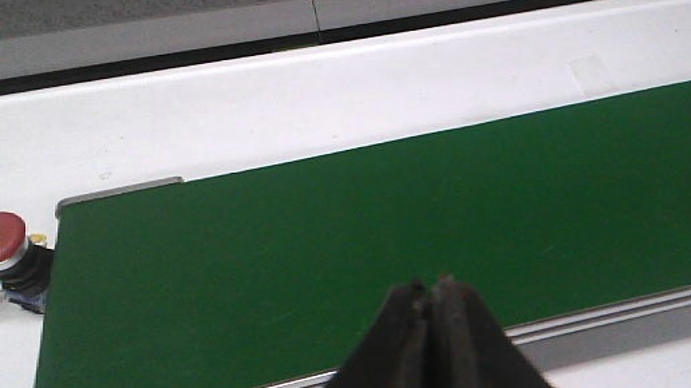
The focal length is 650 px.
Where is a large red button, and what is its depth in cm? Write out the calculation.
Location: (14, 230)
Endpoints: (12, 213), (12, 256)
Size in the image = 256 - 213 = 43 px
Actual size ≈ 2.8 cm
Distance = focal length × actual size / size in the image = 650 × 2.8 / 43 = 42.3 cm
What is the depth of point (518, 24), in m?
0.605
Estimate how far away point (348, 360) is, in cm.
8.8
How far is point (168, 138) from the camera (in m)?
0.537
